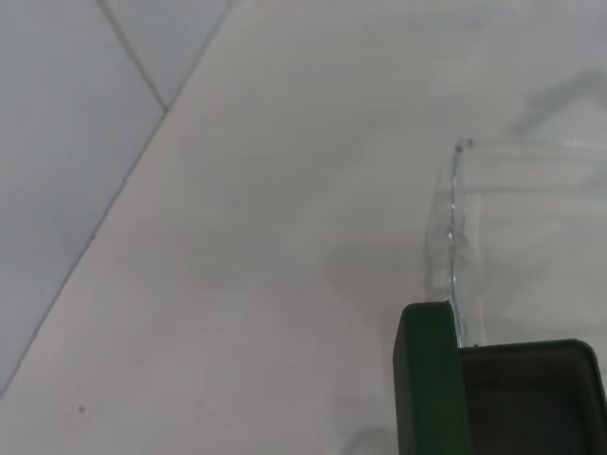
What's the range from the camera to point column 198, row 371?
371 millimetres
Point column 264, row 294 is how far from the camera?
390 millimetres
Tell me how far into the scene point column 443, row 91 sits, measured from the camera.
451 millimetres
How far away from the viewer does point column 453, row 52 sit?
473 millimetres
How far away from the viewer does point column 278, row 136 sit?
474 millimetres
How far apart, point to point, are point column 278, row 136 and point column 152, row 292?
161 millimetres
